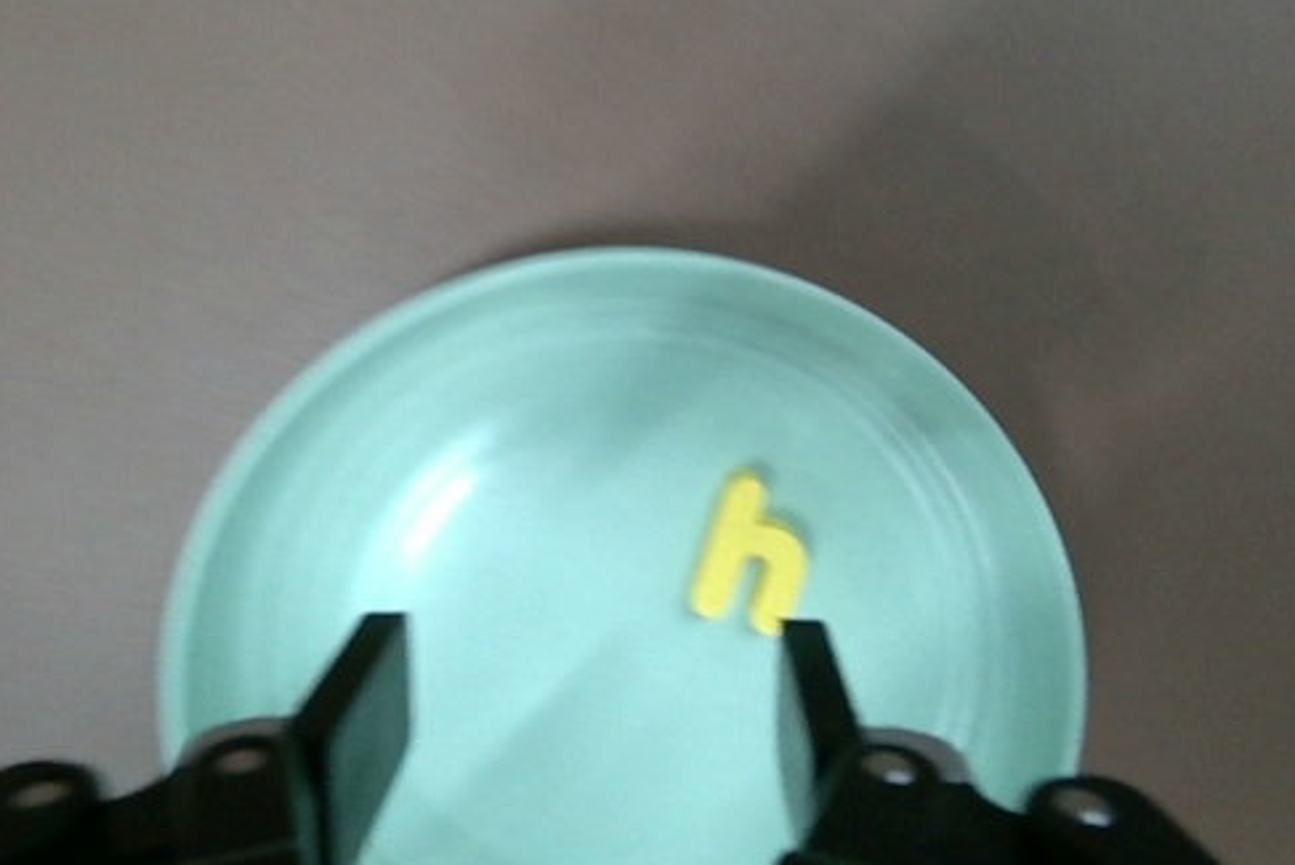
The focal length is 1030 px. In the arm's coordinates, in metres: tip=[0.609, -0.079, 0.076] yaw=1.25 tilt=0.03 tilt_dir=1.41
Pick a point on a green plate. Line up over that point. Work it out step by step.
Green plate: pixel (557, 453)
Spot straight below the gripper: (604, 545)
Offset right in the picture ≈ -0.010 m
Offset up in the picture ≈ 0.022 m
Picture right, in the arm's axes = (cos(yaw), sin(yaw)) = (cos(1.25), sin(1.25)) = (0.315, 0.949)
Picture up, in the arm's axes = (-sin(yaw), cos(yaw)) = (-0.949, 0.315)
Move = offset right × picture right + offset up × picture up = -0.010 × (0.315, 0.949) + 0.022 × (-0.949, 0.315) = (-0.024, -0.003) m
Goal = tip + move = (0.609, -0.079) + (-0.024, -0.003) = (0.585, -0.082) m
Distance to move = √((-0.024)² + (-0.003)²) = 0.024 m
Lined up already (within 0.02 m)? 0.024 ≥ 0.02, so no
